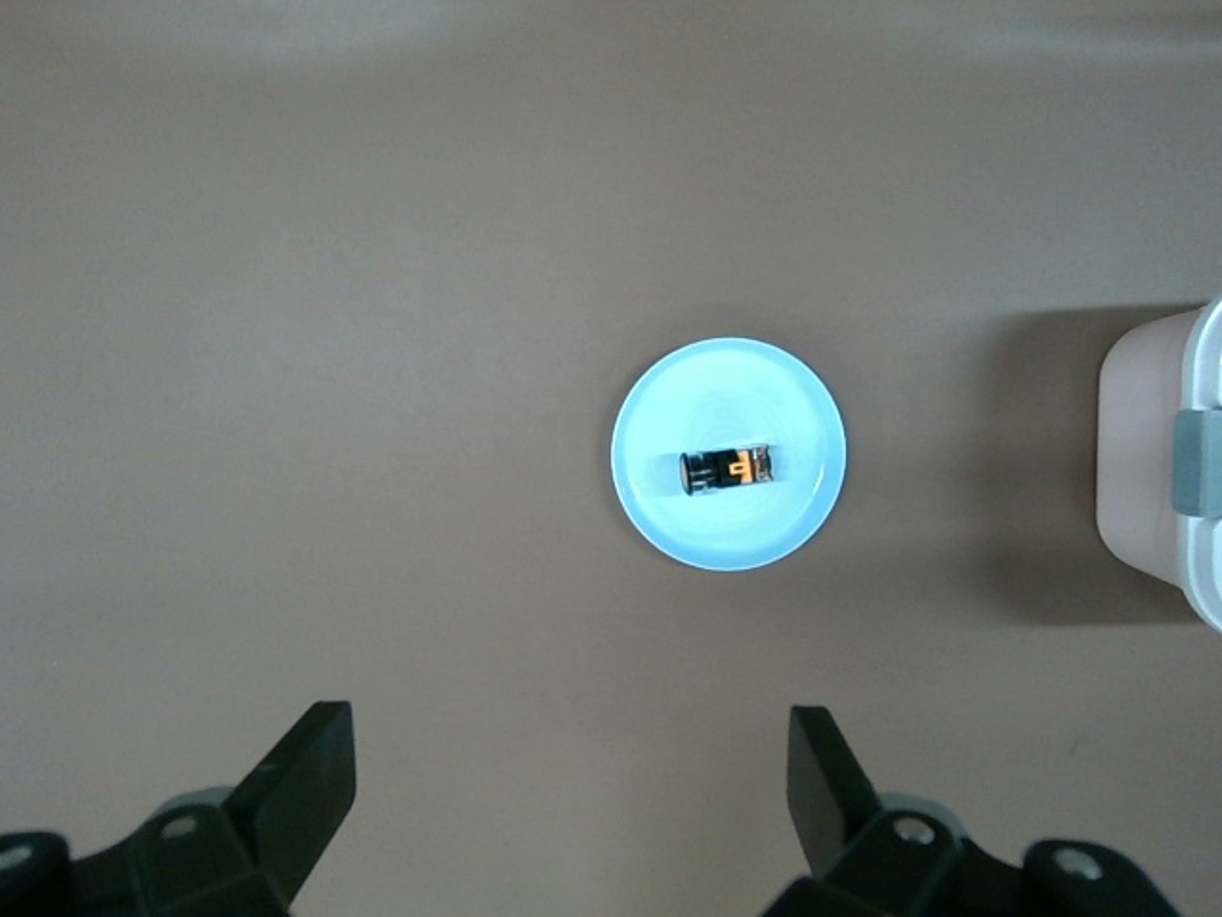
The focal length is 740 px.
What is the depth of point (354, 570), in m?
0.628
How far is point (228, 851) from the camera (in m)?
0.100
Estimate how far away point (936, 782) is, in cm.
62.5
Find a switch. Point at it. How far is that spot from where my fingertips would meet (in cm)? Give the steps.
Where the fingertips would meet: pixel (570, 746), depth ~ 16.4 cm
Switch: pixel (726, 469), depth ~ 57.3 cm
Ahead = object depth - fingertip depth = 57.3 - 16.4 = 40.9 cm
Right of the fingertips ~ 9.5 cm
Down from the fingertips ~ -6.0 cm
Straight-line distance = sqrt(ahead**2 + right**2 + down**2) = sqrt(40.9**2 + 9.5**2 + (-6.0)**2) = 42.4 cm
